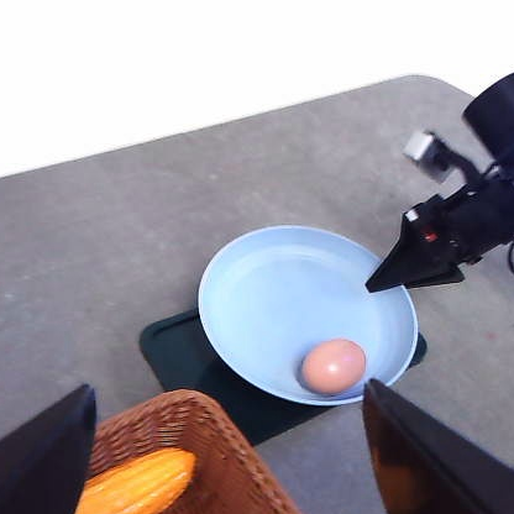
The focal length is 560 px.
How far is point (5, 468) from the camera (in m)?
0.09
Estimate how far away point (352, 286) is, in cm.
61.6
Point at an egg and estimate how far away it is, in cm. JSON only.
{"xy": [334, 366], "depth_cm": 51.4}
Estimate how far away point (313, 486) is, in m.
0.48
